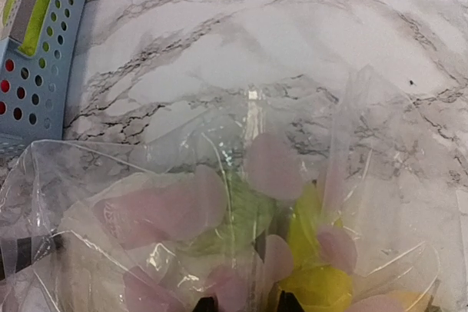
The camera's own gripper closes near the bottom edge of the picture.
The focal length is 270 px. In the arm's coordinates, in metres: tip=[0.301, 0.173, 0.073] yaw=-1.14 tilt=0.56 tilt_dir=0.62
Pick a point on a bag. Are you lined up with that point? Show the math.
Bag: pixel (318, 198)
Going straight down, the gripper lands at: (256, 264)
Offset right in the image ~ 0.038 m
Offset up in the image ~ 0.041 m
Image right, in the arm's axes = (cos(yaw), sin(yaw)) = (cos(-1.14), sin(-1.14)) = (0.418, -0.909)
Image up, in the arm's axes = (-sin(yaw), cos(yaw)) = (0.909, 0.418)
Move = offset right * image right + offset up * image up = 0.038 * (0.418, -0.909) + 0.041 * (0.909, 0.418) = (0.053, -0.017) m
New position = tip + move = (0.301, 0.173) + (0.053, -0.017) = (0.354, 0.156) m
Distance to move = sqrt(0.053**2 + (-0.017)**2) = 0.056 m
Lined up (within 0.02 m)? 0.056 >= 0.02, so no
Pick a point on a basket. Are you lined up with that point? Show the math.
Basket: pixel (34, 79)
Going straight down, the gripper lands at: (256, 264)
Offset right in the image ~ -0.152 m
Offset up in the image ~ 0.124 m
Image right, in the arm's axes = (cos(yaw), sin(yaw)) = (cos(-1.14), sin(-1.14)) = (0.418, -0.909)
Image up, in the arm's axes = (-sin(yaw), cos(yaw)) = (0.909, 0.418)
Move = offset right * image right + offset up * image up = -0.152 * (0.418, -0.909) + 0.124 * (0.909, 0.418) = (0.049, 0.190) m
New position = tip + move = (0.301, 0.173) + (0.049, 0.190) = (0.350, 0.363) m
Distance to move = sqrt(0.049**2 + 0.190**2) = 0.196 m
Lined up (within 0.02 m)? 0.196 >= 0.02, so no
